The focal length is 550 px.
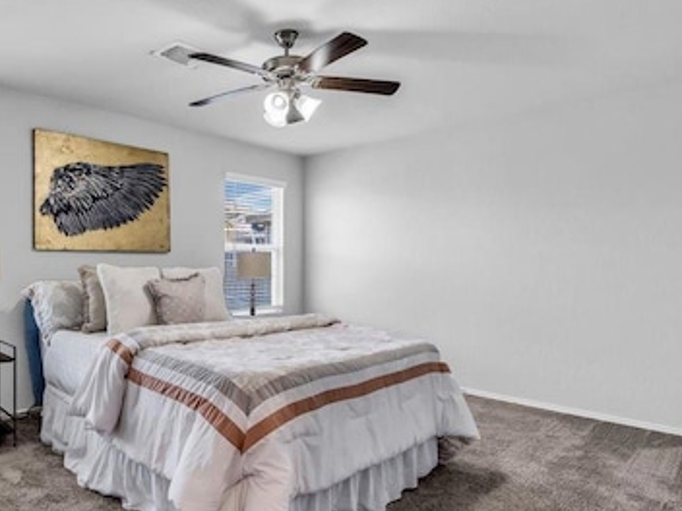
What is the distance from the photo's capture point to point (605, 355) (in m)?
4.47

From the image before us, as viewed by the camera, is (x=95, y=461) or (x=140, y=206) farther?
(x=140, y=206)

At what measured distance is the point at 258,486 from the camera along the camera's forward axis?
204cm

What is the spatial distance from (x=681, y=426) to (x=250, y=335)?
3071mm

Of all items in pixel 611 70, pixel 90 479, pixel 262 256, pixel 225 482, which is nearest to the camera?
pixel 225 482

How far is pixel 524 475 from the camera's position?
3.20 meters

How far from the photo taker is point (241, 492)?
2.07m

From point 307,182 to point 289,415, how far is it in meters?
4.36

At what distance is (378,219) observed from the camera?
5.70m

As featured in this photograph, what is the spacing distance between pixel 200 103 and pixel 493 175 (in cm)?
273

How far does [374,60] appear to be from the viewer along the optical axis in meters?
3.52

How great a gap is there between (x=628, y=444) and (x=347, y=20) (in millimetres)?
3198

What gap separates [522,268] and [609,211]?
29.4 inches

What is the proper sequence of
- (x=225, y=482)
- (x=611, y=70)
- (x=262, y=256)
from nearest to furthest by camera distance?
(x=225, y=482) < (x=611, y=70) < (x=262, y=256)

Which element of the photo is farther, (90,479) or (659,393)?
(659,393)

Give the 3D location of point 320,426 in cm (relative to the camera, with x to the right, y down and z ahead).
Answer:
(-10, 74, 233)

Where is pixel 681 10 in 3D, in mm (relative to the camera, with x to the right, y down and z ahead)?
(1644, -1210, 3107)

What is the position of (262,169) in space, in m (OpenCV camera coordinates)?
(-0.86, -0.90, 5.74)

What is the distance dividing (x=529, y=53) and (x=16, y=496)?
12.4 ft

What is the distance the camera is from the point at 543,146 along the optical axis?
4.76m

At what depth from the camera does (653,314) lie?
4309mm

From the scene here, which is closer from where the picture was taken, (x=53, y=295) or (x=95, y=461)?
(x=95, y=461)

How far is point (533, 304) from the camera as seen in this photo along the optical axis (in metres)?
4.80
